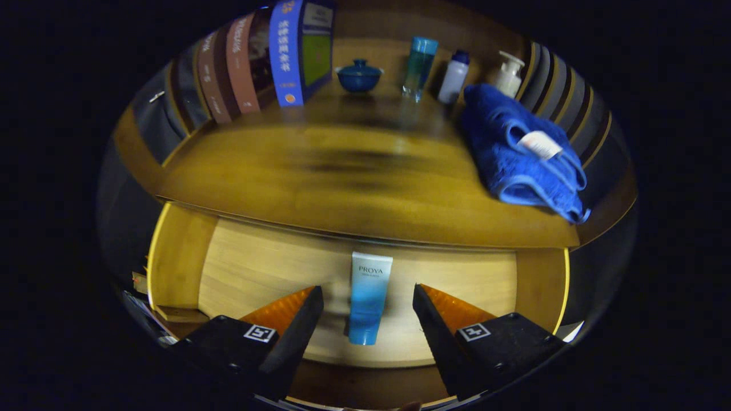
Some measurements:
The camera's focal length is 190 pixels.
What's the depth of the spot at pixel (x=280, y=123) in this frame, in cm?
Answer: 18.2 cm
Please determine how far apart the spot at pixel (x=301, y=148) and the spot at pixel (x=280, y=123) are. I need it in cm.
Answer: 7.1 cm
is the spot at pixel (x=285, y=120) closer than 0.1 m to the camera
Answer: no
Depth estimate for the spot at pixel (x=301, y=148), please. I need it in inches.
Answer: 6.3 in
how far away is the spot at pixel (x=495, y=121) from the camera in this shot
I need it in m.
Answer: 0.116 m
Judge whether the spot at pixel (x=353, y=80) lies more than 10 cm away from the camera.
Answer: yes
